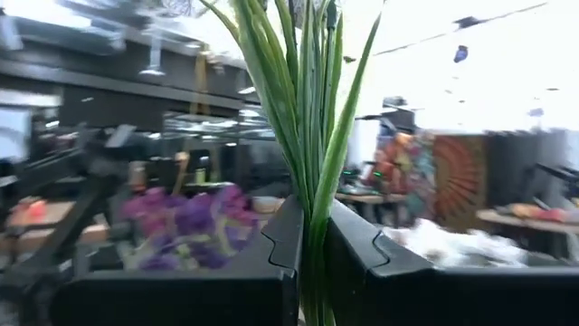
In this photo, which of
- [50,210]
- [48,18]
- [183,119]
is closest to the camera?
[50,210]

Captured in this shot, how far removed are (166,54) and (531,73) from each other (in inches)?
177.52

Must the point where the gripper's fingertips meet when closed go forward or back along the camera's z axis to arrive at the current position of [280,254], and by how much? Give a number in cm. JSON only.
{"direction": "back", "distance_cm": 4.6}

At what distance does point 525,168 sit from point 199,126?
4134 mm

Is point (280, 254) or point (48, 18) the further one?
point (48, 18)

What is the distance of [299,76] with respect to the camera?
106 mm

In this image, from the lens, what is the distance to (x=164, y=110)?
430.2cm

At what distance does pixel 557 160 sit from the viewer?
9.105 feet

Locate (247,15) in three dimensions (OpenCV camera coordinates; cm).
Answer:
(-1.5, -5.3, 10.8)

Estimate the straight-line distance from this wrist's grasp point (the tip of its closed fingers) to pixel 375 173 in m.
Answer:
3.949

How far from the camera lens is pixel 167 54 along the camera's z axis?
14.158 feet

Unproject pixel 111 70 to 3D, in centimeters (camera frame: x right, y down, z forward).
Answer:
(-235.1, -120.1, 388.2)

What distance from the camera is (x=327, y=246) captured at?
0.288ft

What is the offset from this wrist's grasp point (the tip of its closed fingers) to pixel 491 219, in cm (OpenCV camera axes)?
(163.0, 45.8, 223.3)

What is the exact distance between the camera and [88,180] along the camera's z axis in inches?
24.45

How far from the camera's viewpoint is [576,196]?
2.372 meters

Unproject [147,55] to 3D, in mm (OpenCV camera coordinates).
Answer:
(-1974, -1473, 4110)

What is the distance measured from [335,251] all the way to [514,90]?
3814 mm

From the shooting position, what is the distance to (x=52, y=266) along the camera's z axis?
1.788 feet

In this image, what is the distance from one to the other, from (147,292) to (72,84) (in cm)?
468.8

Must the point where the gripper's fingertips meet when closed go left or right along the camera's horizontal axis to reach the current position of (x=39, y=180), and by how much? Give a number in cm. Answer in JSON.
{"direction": "left", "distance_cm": 46.1}

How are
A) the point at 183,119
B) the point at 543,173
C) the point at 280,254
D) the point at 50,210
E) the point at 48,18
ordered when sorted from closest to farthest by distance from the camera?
the point at 280,254, the point at 50,210, the point at 543,173, the point at 48,18, the point at 183,119

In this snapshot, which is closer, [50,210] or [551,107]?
[50,210]

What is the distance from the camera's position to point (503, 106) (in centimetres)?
309.0

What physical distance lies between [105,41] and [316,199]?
4459 mm
